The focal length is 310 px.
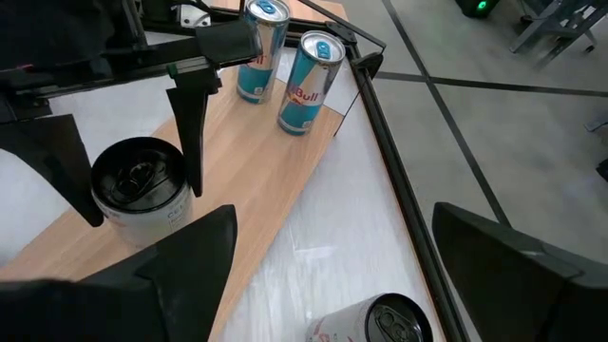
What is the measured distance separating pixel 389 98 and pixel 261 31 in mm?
1809

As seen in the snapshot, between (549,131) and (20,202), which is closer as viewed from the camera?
(20,202)

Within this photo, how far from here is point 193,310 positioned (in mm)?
76

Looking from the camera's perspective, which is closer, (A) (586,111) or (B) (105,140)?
(B) (105,140)

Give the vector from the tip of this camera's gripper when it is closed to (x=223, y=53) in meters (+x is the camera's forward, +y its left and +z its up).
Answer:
(0.057, 0.053, 0.083)

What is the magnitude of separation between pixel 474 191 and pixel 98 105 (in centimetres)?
188.4

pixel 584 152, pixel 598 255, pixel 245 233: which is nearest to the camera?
pixel 245 233

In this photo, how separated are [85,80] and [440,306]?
45.3 centimetres

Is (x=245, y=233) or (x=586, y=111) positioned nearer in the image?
(x=245, y=233)

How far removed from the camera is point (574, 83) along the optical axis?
9.281 feet

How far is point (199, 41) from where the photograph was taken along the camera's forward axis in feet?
0.540

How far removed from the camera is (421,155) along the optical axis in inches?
71.61

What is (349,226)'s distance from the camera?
44.3 cm

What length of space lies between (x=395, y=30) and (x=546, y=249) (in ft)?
9.123

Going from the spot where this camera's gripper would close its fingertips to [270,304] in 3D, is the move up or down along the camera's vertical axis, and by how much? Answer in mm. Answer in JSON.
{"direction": "down", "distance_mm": 140}

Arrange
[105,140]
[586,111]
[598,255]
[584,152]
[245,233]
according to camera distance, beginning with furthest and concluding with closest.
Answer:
[586,111] > [584,152] > [598,255] > [105,140] > [245,233]

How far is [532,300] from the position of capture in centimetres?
6.4

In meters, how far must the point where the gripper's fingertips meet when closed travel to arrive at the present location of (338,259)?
0.323

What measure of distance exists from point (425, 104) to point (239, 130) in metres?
1.941

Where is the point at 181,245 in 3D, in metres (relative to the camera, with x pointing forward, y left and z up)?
(0.073, 0.029, -0.018)

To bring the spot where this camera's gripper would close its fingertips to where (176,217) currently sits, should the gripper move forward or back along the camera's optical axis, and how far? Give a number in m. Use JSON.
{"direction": "forward", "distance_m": 0.094}

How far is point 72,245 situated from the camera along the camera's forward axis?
0.967ft

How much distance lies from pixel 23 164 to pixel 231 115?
0.257 metres

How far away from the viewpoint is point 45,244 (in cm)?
29.0

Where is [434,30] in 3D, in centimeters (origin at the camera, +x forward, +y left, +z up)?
(266.2, -116.6, 122.9)

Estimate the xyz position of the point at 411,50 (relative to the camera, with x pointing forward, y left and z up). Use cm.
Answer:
(240.0, -86.8, 94.8)

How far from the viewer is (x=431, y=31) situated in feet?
8.652
